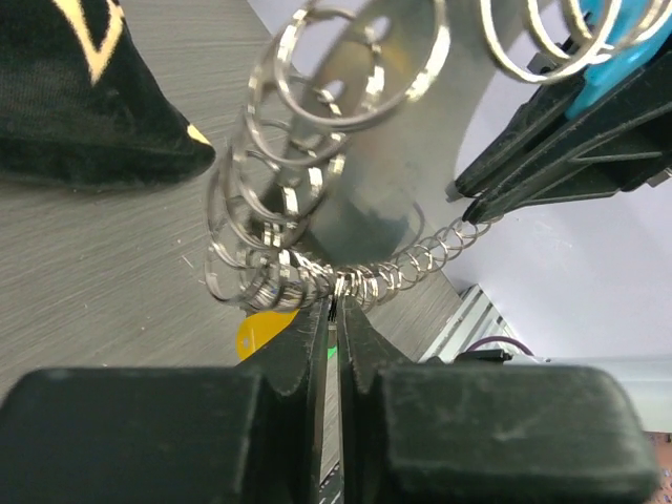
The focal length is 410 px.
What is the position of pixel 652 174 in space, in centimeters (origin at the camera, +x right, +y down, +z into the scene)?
(12.7, -3.2, 16.3)

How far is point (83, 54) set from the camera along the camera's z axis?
0.304 m

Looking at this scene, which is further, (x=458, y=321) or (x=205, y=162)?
(x=458, y=321)

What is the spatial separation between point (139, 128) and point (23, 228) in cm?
13.4

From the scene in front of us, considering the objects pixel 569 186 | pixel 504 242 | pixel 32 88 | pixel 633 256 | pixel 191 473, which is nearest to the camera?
pixel 191 473

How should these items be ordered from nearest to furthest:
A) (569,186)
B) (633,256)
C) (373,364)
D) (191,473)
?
(191,473), (373,364), (569,186), (633,256)

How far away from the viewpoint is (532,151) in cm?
13.9

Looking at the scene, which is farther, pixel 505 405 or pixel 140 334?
pixel 140 334

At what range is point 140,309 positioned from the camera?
38.8cm

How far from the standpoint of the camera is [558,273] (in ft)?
2.168

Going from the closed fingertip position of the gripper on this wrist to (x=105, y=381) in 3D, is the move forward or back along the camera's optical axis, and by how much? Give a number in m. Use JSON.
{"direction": "back", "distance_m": 0.115}

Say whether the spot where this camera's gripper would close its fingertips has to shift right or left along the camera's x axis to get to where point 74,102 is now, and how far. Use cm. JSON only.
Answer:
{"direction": "left", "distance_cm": 20.1}

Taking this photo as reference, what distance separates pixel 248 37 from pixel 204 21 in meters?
0.076

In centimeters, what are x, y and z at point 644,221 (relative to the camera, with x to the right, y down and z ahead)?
(42.7, -4.6, 56.4)

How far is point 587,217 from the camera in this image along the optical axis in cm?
60.3

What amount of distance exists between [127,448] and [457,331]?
0.668m

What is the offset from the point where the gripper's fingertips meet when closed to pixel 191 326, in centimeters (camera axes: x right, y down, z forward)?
(-14.2, 5.5, 26.0)

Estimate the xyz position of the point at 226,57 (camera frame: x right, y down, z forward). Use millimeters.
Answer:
(-168, -300, 624)

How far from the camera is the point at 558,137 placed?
0.135m

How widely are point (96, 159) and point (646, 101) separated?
393 millimetres

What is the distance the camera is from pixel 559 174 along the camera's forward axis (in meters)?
0.152

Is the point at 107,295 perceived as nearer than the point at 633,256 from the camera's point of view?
Yes

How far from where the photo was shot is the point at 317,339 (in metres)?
0.099

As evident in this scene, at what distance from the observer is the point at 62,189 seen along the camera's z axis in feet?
1.294

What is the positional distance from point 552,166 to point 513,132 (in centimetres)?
1.7

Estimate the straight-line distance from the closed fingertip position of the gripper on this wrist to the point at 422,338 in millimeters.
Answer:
483

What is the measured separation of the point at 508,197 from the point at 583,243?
0.569m
